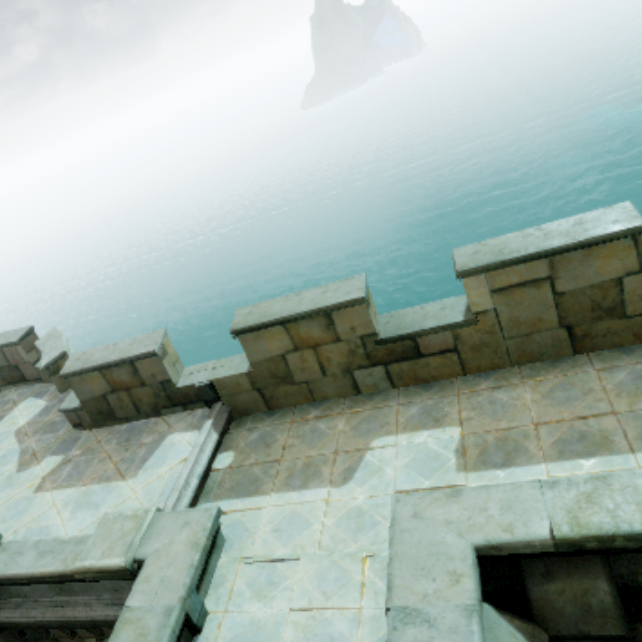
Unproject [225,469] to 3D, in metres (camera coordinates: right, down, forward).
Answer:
(-1.65, 2.50, 9.57)

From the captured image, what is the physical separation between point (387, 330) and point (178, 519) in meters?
4.40

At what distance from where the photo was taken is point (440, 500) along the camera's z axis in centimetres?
682

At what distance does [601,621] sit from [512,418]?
3.04 metres

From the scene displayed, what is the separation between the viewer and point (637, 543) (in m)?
5.84

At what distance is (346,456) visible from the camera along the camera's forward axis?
8.92 meters

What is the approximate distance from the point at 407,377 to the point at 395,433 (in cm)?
121

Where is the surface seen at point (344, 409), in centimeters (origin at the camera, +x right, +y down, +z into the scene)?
(32, 151, 999)

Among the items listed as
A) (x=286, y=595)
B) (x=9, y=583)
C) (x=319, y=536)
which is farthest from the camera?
(x=9, y=583)

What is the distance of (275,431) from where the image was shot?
32.9ft

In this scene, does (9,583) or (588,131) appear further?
(588,131)

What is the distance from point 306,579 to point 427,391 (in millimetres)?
3774

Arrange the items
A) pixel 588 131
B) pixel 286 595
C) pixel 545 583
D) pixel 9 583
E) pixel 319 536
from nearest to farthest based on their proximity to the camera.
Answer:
pixel 545 583 < pixel 286 595 < pixel 319 536 < pixel 9 583 < pixel 588 131

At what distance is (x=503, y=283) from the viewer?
8.92 m

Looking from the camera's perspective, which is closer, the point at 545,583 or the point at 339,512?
the point at 545,583

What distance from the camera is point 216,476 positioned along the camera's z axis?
9491 millimetres

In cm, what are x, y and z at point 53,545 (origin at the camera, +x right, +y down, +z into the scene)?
(-414, 348, 837)

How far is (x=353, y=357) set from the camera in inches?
389

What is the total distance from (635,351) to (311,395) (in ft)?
15.8

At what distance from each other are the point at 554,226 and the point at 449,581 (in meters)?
5.27

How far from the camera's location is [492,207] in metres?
79.5

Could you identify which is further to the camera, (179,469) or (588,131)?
(588,131)

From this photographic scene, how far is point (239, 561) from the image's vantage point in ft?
25.2
